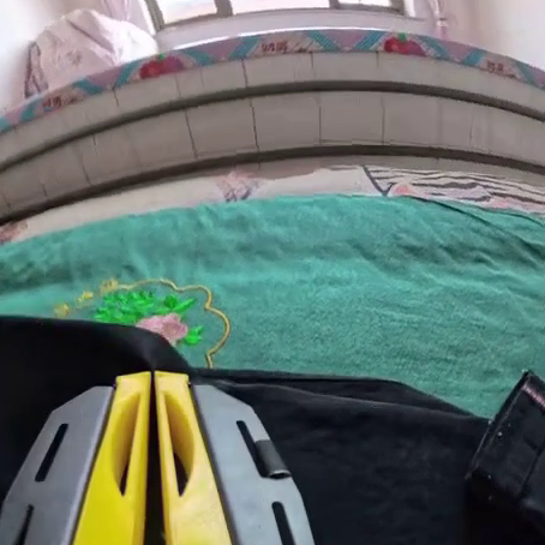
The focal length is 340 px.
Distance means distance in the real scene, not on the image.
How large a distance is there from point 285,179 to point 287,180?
0.010 m

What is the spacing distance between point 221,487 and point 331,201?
1.634 feet

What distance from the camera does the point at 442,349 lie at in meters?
0.290

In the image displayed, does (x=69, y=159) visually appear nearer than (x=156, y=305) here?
No

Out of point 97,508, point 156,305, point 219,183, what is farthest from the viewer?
point 219,183

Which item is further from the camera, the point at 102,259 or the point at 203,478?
the point at 102,259

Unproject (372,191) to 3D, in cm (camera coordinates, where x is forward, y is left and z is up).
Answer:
(61.9, -18.0, 14.8)

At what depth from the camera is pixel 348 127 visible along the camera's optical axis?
116.8 centimetres

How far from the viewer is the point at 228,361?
0.285 meters

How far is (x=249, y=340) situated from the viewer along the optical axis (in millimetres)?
305

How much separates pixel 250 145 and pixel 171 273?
0.886 m

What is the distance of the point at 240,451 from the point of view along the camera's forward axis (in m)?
0.077

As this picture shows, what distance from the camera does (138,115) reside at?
1.093 meters

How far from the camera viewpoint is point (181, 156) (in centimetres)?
119.2

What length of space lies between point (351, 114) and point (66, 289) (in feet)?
3.500

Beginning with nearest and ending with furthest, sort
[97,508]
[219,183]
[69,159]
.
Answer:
[97,508] → [219,183] → [69,159]

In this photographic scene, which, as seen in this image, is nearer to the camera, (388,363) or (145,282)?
(388,363)

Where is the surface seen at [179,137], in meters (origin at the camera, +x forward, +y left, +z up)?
(1.152, 0.290, 0.483)

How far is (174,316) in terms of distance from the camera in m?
0.349

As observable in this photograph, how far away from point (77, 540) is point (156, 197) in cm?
72.1

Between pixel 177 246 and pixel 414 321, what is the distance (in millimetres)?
317

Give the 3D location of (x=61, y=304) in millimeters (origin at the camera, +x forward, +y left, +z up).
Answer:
(400, 281, -30)

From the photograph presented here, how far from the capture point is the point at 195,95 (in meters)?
1.078
